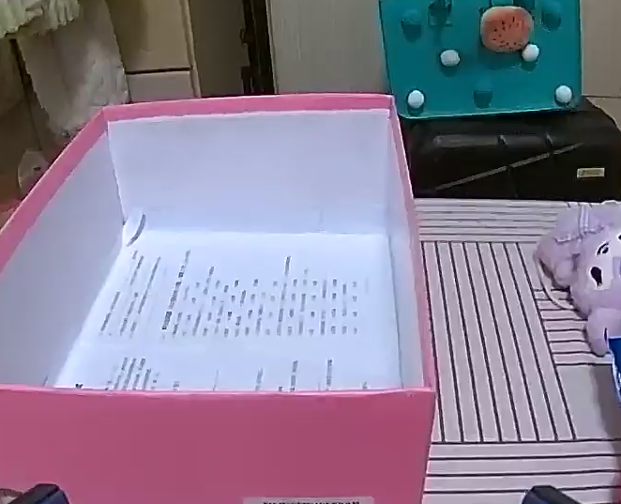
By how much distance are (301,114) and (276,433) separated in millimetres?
284

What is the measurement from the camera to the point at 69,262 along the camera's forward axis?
0.417 m

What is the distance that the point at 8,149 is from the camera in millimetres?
1362

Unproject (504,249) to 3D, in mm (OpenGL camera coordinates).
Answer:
(142, 4, -501)

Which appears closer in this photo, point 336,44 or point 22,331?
point 22,331

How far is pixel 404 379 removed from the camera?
13.81 inches

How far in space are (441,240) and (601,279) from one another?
136 millimetres

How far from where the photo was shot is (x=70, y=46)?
1192 millimetres

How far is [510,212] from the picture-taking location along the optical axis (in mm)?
546

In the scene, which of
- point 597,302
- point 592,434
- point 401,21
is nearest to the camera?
point 592,434

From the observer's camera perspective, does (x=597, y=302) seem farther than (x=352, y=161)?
No

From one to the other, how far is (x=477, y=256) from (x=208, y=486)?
0.302 metres

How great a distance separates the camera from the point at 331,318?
43.4cm

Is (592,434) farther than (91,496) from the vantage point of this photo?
Yes

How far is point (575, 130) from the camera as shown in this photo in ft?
3.324

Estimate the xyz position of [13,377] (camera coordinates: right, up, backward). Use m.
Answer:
(-0.152, -0.062, -0.333)

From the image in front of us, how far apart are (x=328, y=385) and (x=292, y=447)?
14.5 centimetres

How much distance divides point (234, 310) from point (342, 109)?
0.500 feet

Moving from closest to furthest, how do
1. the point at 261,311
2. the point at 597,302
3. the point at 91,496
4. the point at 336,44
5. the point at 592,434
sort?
the point at 91,496, the point at 592,434, the point at 597,302, the point at 261,311, the point at 336,44

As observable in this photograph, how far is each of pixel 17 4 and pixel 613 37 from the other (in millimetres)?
970

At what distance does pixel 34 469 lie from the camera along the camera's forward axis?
0.254 metres

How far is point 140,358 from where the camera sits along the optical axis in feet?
1.339

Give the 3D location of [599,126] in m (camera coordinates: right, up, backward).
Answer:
(0.451, 0.205, -1.022)
